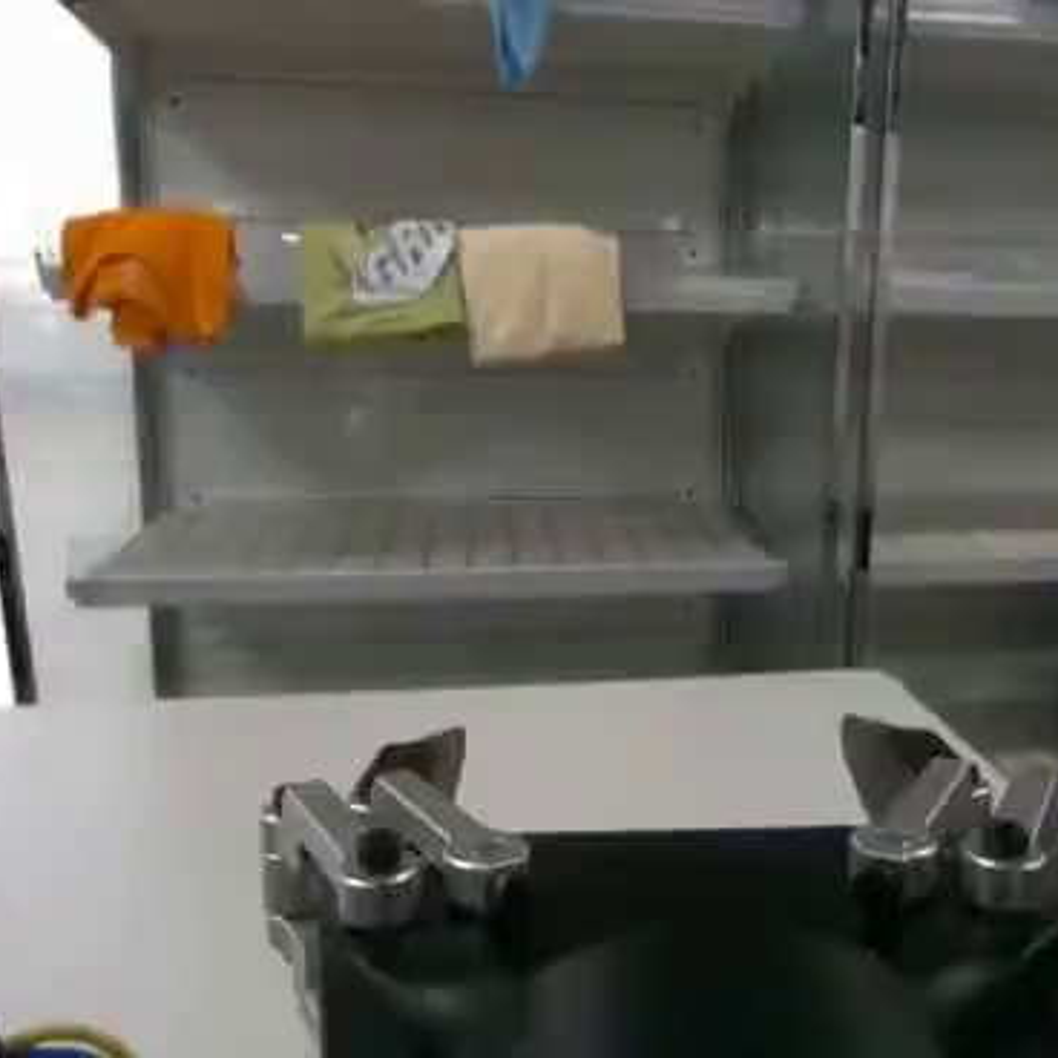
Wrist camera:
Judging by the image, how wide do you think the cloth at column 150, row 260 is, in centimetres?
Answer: 18.3 centimetres
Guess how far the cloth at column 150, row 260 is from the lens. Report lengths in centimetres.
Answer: 107.2 centimetres
